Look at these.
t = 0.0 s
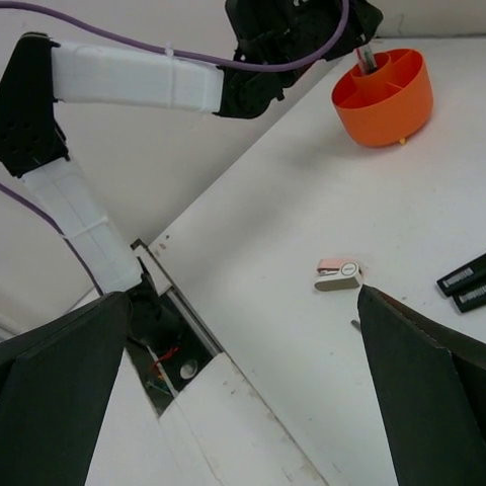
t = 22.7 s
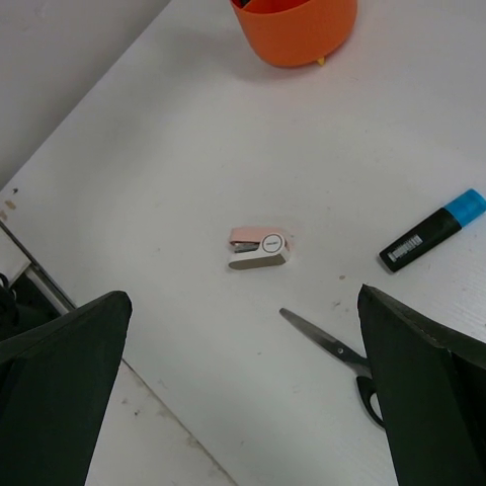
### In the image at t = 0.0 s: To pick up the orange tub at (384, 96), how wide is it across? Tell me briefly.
About 145 mm.

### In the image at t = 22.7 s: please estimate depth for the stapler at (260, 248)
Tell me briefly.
403 mm.

